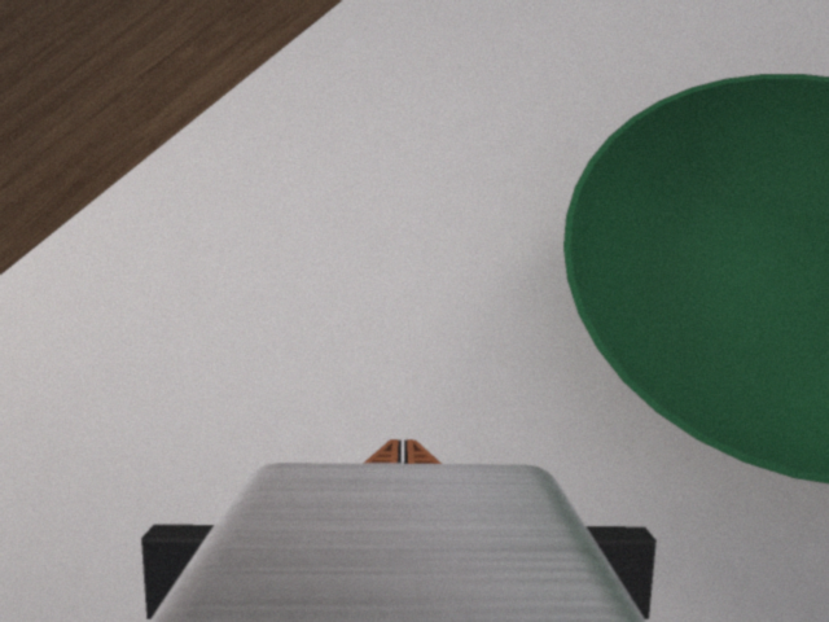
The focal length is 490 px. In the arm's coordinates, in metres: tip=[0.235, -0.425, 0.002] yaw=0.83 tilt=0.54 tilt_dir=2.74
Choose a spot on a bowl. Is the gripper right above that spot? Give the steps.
Bowl: at (716, 264)
Where the gripper would land: (428, 462)
Error right in the picture ~ 0.137 m
Error up in the picture ~ 0.087 m
Picture right, in the arm's axes = (cos(yaw), sin(yaw)) = (cos(0.83), sin(0.83)) = (0.675, 0.738)
Picture up, in the arm's axes = (-sin(yaw), cos(yaw)) = (-0.738, 0.675)
Move = error right * picture right + error up * picture up = 0.137 * (0.675, 0.738) + 0.087 * (-0.738, 0.675) = (0.028, 0.160) m
Goal = tip + move = (0.235, -0.425) + (0.028, 0.160) = (0.263, -0.265) m
Distance to move = sqrt(0.028**2 + 0.160**2) = 0.162 m
Lined up (within 0.02 m)? 0.162 >= 0.02, so no
